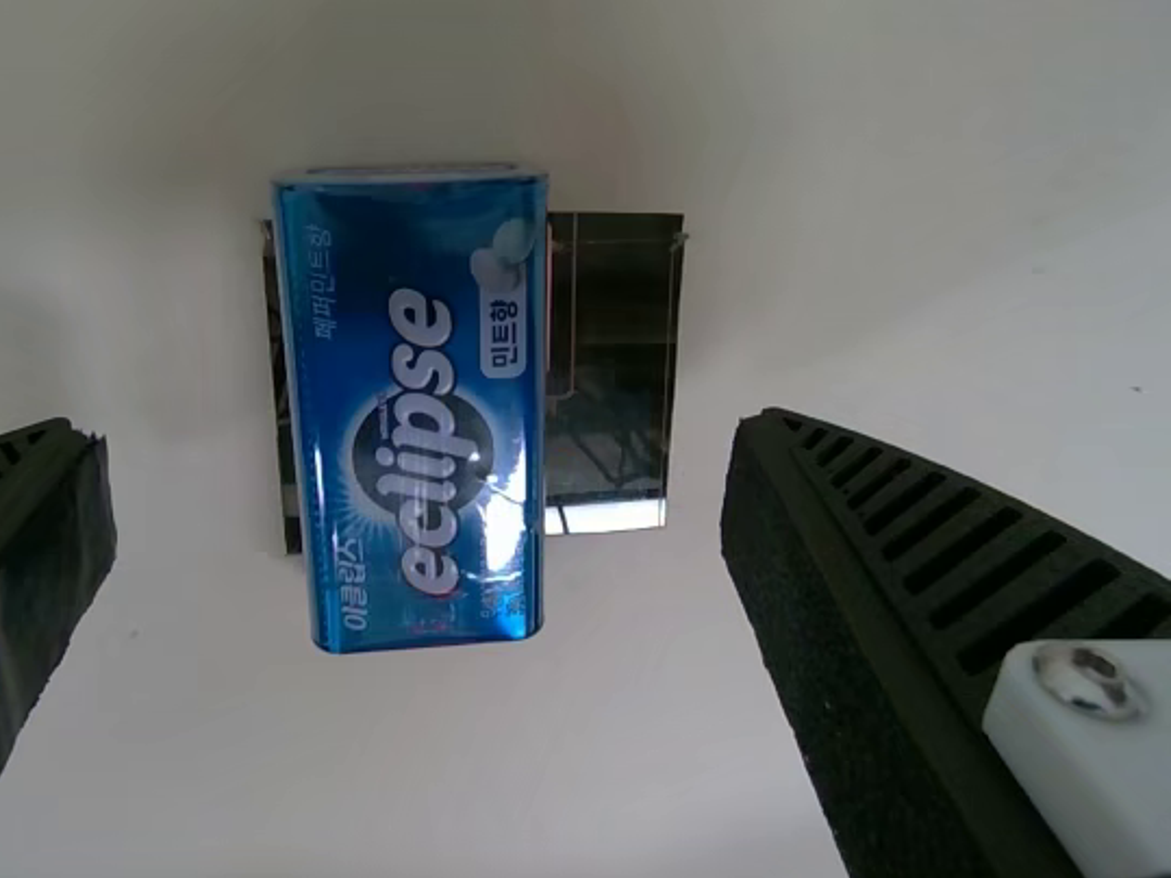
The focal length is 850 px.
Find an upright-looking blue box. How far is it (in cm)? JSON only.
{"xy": [411, 268], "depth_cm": 11.9}
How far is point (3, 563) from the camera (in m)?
0.085
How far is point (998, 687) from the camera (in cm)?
6.5
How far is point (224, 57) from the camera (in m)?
0.128
